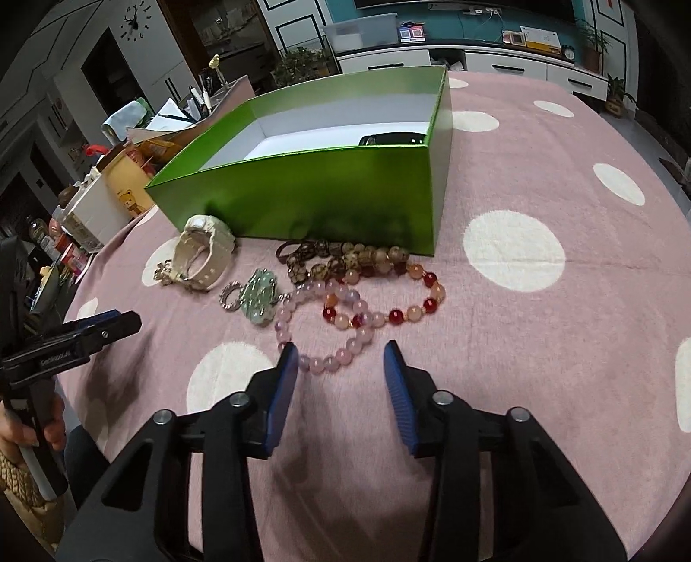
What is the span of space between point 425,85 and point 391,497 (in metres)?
0.337

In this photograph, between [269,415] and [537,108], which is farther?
[537,108]

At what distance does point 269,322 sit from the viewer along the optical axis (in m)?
0.161

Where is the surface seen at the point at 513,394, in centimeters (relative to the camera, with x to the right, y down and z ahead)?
(8.0, 5.3, 9.7)

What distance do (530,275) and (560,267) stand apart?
2.5 centimetres

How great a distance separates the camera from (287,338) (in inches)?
5.86

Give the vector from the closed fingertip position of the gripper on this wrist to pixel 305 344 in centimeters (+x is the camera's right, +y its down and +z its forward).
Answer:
(-2.2, -0.1, 1.6)

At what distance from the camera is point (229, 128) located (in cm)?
29.1

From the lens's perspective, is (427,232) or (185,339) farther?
(185,339)

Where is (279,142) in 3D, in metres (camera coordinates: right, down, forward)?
(-0.086, -0.191, 0.326)

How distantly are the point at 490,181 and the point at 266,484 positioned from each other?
0.255 meters

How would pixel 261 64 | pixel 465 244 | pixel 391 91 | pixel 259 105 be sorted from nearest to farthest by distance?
1. pixel 465 244
2. pixel 391 91
3. pixel 259 105
4. pixel 261 64

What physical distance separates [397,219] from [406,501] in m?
0.141

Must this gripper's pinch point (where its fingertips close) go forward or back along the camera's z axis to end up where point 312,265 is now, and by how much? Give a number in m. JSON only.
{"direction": "forward", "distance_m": 0.049}

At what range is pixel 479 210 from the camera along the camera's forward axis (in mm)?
166

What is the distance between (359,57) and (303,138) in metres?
1.582

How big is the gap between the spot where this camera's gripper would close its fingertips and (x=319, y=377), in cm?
1.9

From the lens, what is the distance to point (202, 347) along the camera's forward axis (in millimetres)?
163

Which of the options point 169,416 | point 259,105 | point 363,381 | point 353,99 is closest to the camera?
point 169,416

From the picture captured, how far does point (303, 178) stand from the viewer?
0.449 ft

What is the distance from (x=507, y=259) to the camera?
13.8 centimetres

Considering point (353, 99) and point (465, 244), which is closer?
point (465, 244)

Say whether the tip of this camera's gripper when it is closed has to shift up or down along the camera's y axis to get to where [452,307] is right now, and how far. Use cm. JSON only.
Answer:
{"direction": "up", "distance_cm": 2.2}

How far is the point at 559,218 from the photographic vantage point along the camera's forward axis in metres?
0.141

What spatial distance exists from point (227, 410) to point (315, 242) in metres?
0.130

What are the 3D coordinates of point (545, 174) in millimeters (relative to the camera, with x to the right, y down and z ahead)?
(179, -93, 169)

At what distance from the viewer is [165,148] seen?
39.3 centimetres
